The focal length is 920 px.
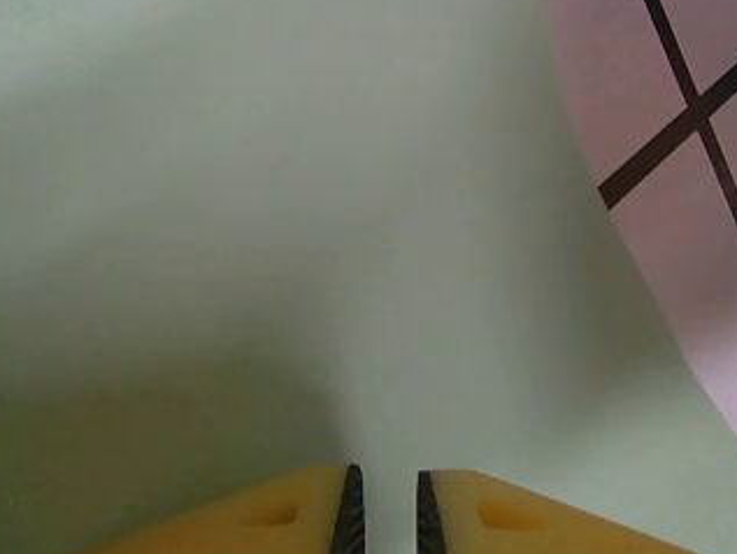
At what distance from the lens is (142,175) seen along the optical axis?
8.9 centimetres

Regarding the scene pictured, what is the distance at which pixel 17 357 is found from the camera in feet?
0.270

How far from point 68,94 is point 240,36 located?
0.020m

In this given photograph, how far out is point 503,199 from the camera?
118 millimetres

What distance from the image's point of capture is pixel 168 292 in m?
0.091

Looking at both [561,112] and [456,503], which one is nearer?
[456,503]

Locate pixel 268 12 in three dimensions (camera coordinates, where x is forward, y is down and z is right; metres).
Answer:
(0.098, -0.029, -0.011)

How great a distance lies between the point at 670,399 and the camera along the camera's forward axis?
138 millimetres

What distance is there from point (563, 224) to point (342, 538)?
0.202ft

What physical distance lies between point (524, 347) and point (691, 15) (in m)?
0.066

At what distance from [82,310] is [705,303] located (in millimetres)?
98

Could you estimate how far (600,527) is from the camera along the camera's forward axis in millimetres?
79

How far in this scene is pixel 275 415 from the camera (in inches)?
3.85

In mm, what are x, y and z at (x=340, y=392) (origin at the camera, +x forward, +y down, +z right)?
(103, 12, -3)

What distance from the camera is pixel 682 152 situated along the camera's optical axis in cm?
14.2

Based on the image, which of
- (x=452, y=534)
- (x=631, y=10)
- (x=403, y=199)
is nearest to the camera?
(x=452, y=534)

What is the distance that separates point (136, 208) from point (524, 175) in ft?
0.178

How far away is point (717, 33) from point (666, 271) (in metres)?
0.043

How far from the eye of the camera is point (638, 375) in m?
0.134

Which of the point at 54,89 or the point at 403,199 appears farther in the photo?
the point at 403,199

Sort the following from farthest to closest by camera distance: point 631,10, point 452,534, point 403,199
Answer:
point 631,10 → point 403,199 → point 452,534

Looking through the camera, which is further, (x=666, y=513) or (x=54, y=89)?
(x=666, y=513)

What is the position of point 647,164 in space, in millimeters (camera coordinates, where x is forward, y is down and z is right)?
(137, -17, 42)
